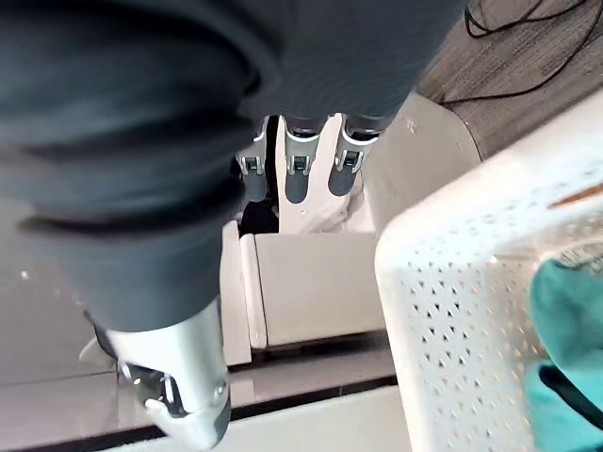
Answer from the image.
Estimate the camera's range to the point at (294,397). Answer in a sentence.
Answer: Relative to the camera, the point at (294,397) sits at a depth of 23.1 cm.
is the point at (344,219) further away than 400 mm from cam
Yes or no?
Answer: Yes.
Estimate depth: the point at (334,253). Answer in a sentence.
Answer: The estimated depth of the point at (334,253) from the camera is 41.0 cm.
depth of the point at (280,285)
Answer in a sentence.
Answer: In this image, the depth of the point at (280,285) is roughly 36.6 cm.
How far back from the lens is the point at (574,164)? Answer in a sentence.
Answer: In this image, the depth of the point at (574,164) is roughly 10.5 cm.
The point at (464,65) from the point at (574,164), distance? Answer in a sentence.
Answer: From the point at (464,65) to the point at (574,164) it is 76.5 cm.
